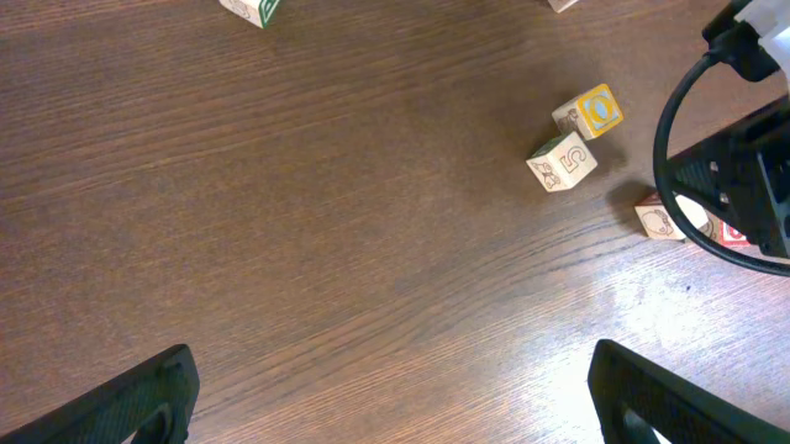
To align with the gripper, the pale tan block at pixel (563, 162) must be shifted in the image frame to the left.
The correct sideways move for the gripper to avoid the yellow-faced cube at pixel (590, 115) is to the left.
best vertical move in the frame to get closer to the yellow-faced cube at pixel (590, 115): up
